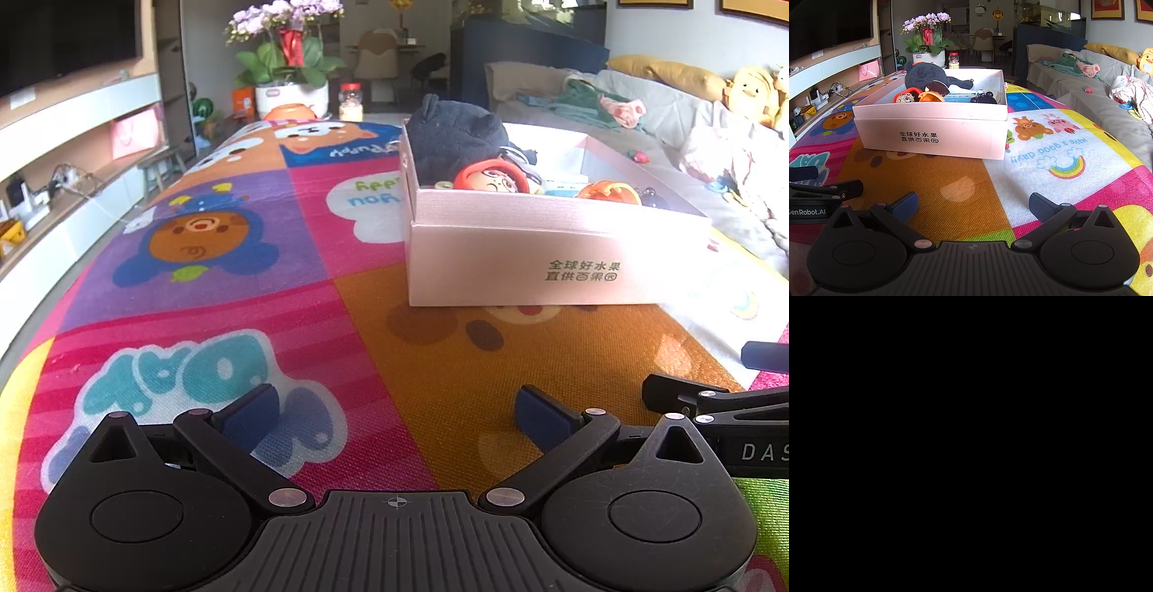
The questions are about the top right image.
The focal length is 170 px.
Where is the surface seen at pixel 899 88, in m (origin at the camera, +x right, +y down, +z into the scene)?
(-0.137, -0.122, 0.279)

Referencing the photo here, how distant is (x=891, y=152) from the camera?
0.207m

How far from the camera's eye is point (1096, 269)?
0.034 meters

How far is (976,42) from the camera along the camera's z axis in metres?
3.141

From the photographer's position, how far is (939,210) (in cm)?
14.3

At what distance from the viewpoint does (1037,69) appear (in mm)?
1380

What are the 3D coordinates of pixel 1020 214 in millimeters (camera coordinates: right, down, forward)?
(42, 53, 138)

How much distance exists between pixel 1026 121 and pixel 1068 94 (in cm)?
76.0

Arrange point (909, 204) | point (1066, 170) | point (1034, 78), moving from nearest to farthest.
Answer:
1. point (909, 204)
2. point (1066, 170)
3. point (1034, 78)

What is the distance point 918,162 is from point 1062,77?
3.903ft

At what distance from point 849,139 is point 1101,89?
1319 millimetres

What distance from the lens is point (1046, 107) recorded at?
30.8 cm

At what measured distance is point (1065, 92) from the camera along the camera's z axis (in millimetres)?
869

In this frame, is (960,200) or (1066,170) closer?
(960,200)

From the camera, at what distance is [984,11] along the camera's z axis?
13.058 ft

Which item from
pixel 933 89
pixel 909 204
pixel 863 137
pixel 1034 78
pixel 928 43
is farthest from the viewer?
pixel 1034 78

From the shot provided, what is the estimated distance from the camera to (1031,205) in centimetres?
13.0

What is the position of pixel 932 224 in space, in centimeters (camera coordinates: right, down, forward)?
(-3.5, 5.9, 13.2)

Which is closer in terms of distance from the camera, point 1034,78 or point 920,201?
point 920,201

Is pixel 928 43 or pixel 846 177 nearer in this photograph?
pixel 846 177

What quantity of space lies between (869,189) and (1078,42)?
7.924 feet

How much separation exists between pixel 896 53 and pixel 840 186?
3.155 m

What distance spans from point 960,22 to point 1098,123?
580.2 centimetres
